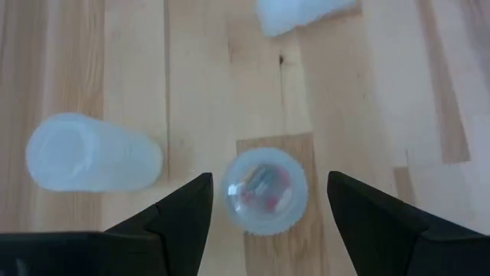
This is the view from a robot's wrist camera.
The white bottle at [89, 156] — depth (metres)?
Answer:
That's 0.096 m.
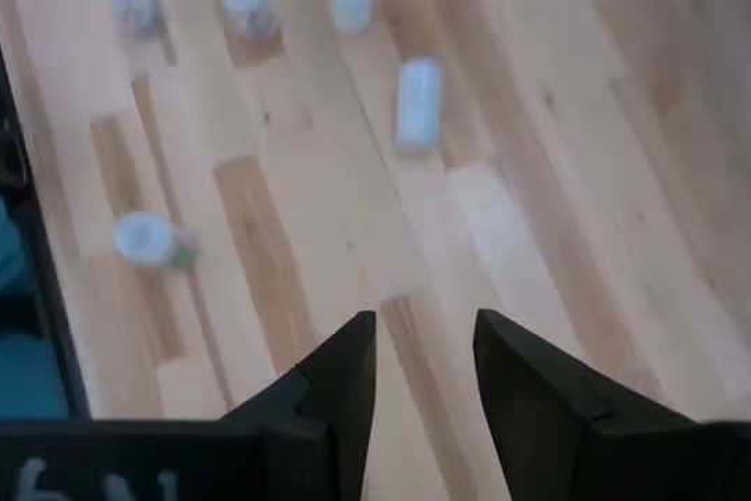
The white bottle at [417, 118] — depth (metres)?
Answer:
That's 0.364 m.
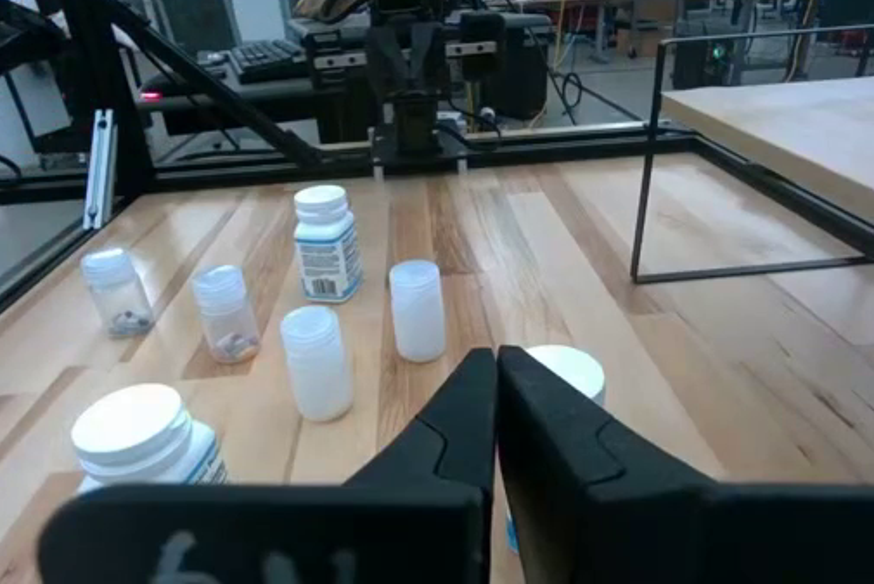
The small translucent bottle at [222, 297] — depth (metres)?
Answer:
That's 0.358 m.
